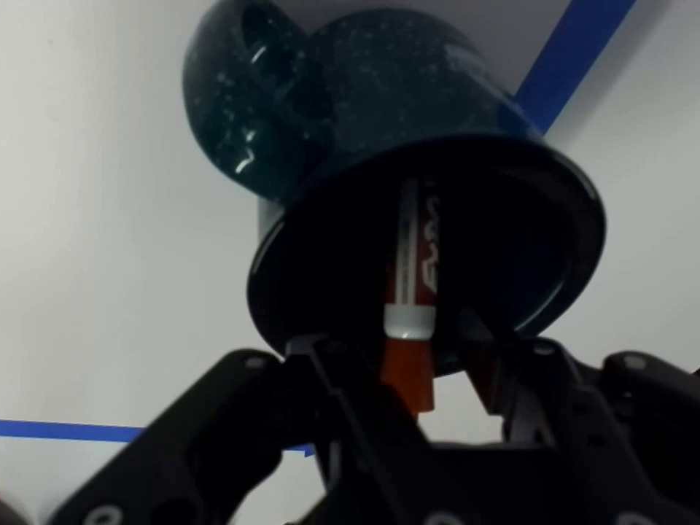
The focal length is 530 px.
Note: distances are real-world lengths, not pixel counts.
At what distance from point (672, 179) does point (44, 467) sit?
18.01 inches

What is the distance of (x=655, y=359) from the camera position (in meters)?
0.126

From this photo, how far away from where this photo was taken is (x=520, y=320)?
0.181 meters

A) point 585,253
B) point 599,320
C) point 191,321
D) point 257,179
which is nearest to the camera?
point 257,179

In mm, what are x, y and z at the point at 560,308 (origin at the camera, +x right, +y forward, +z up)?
(67, 176, -15)

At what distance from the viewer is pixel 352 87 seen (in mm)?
153

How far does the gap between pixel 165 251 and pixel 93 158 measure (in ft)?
0.193

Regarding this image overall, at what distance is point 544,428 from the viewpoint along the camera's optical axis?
0.328 ft

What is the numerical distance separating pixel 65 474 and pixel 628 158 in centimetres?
44.4

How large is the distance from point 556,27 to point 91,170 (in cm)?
19.2

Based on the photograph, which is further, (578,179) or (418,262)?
(418,262)

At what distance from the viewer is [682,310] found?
0.357 metres

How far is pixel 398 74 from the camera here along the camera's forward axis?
154 millimetres

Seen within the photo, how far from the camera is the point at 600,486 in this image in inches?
3.10

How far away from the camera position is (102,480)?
0.083 meters

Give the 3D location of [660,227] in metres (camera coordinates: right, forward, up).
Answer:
(0.162, 0.295, 0.019)

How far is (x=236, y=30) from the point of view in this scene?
0.443 feet

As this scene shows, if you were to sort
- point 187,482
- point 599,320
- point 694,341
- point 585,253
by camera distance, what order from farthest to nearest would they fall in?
point 694,341 > point 599,320 > point 585,253 > point 187,482

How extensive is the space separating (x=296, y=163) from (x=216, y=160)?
0.021 meters

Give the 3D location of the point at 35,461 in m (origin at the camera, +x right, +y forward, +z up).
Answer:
(-0.239, 0.388, -0.151)

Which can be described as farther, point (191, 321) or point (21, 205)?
point (191, 321)

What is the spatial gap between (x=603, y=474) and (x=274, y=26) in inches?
5.75
